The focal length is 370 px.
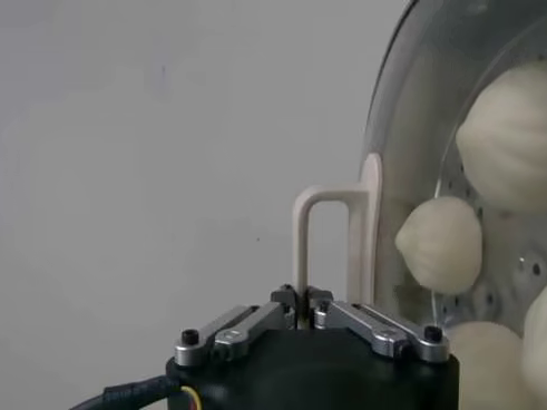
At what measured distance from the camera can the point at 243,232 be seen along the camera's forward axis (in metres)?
0.532

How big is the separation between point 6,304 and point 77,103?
330 millimetres

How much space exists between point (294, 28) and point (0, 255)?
54.0cm

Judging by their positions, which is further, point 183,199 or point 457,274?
point 183,199

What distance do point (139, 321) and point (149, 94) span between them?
33.9 cm

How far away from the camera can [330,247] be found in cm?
53.5

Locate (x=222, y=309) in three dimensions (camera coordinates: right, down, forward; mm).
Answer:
(-78, 159, 558)

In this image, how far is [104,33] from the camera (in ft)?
1.604

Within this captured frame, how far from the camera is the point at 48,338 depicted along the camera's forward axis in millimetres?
573

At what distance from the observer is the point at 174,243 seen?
539 millimetres

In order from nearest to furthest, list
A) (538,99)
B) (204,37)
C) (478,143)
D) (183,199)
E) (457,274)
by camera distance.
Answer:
(538,99) < (478,143) < (457,274) < (204,37) < (183,199)

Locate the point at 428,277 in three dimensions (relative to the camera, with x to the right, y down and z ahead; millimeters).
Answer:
(118, 56, 275)

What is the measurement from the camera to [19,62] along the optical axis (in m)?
0.501

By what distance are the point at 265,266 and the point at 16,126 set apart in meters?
0.404

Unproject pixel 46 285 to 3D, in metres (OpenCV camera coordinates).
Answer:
(-0.346, 0.123, 0.559)

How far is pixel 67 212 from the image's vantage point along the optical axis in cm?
53.7

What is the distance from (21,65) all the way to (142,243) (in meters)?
0.290

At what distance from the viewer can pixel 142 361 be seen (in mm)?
580

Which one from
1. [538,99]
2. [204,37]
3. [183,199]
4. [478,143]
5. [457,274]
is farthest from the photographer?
[183,199]

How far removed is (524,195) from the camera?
17.9cm

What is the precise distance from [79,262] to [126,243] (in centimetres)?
8.0

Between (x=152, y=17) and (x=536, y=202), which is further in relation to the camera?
(x=152, y=17)
